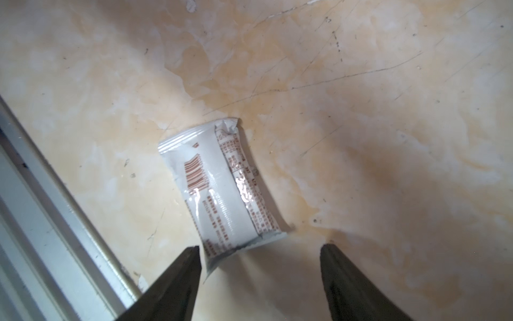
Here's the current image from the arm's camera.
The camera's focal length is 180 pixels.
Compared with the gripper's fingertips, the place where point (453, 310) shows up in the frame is lower.
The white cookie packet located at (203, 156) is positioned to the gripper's left.
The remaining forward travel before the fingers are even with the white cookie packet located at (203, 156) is 3 cm.
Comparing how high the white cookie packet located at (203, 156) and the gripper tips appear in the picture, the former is higher.
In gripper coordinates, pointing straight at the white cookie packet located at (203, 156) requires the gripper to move up.
